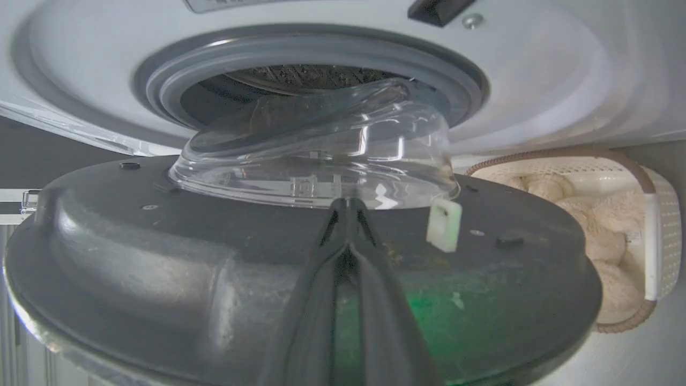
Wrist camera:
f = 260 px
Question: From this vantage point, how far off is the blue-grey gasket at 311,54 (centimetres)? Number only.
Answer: 14.4

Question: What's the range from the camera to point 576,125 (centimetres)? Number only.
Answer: 24.1

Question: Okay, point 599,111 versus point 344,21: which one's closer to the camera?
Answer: point 344,21

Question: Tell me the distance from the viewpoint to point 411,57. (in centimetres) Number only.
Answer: 15.2

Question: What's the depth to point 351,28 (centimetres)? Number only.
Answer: 13.4

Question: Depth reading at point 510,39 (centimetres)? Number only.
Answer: 13.8

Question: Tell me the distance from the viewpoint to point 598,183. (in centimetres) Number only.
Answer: 40.6

